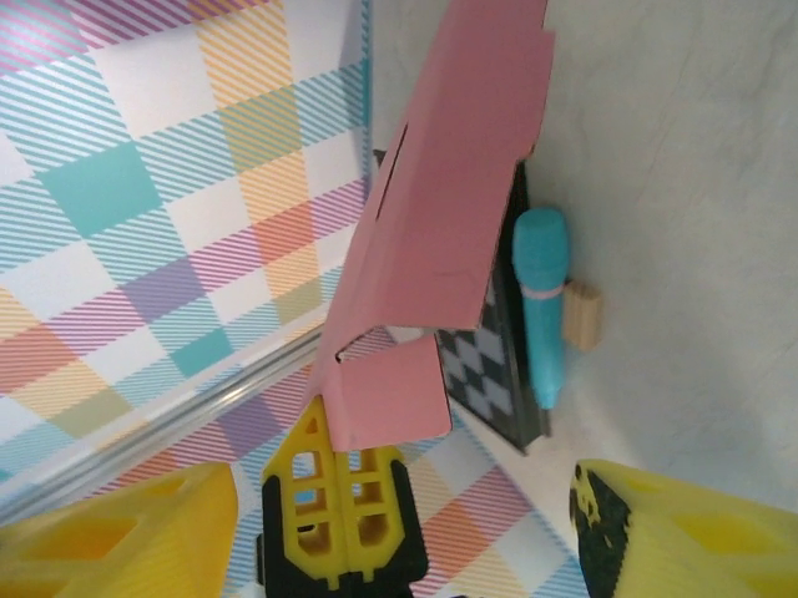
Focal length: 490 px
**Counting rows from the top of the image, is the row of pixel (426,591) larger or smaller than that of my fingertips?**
larger

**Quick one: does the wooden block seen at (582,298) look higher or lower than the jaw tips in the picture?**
higher

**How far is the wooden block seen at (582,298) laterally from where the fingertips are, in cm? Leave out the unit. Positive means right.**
+15.6

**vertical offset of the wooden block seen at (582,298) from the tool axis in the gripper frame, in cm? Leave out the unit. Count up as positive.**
-10.7

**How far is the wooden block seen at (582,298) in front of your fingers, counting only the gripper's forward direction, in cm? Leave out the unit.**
30.1

